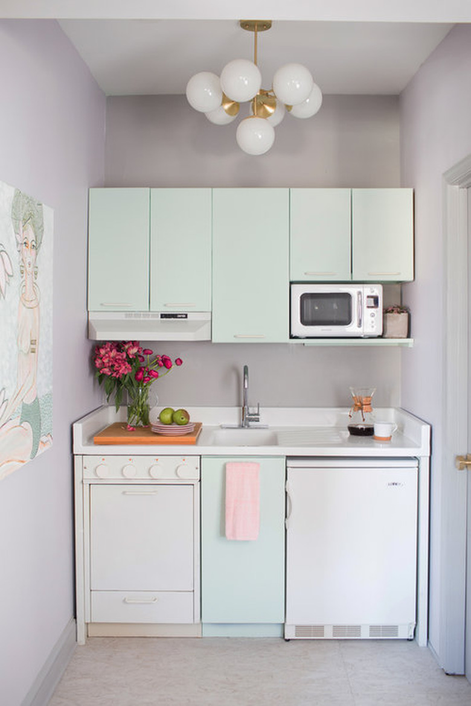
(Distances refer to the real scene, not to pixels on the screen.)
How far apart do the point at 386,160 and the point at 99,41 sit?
1.63m

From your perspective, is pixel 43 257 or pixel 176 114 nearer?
pixel 43 257

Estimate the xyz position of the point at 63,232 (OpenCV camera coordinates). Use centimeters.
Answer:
(-76, -53, 261)

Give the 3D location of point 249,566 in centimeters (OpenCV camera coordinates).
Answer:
(6, 101, 281)

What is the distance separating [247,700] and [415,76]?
3.01 m

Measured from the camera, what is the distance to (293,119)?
3.35 m

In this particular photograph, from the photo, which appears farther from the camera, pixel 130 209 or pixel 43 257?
pixel 130 209

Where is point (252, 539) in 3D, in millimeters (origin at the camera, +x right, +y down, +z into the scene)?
(80, 872, 2770)

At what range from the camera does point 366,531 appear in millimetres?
2795

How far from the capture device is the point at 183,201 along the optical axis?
302 cm

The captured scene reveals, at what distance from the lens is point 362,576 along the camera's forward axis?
2.80 meters

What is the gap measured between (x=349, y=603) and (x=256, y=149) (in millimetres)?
2139

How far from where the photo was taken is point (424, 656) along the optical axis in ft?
8.86

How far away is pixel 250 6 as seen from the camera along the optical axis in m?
1.71

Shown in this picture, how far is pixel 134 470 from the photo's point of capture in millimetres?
2791

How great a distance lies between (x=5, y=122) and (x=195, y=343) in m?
1.68

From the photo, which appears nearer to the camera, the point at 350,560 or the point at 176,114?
the point at 350,560

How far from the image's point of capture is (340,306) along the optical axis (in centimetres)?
300

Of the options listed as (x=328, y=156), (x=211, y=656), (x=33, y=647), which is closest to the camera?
(x=33, y=647)

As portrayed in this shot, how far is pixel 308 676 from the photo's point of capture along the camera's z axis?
8.34 feet

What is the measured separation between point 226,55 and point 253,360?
1.58 meters

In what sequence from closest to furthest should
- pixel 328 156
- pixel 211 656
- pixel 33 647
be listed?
pixel 33 647 → pixel 211 656 → pixel 328 156

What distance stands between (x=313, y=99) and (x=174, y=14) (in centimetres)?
107
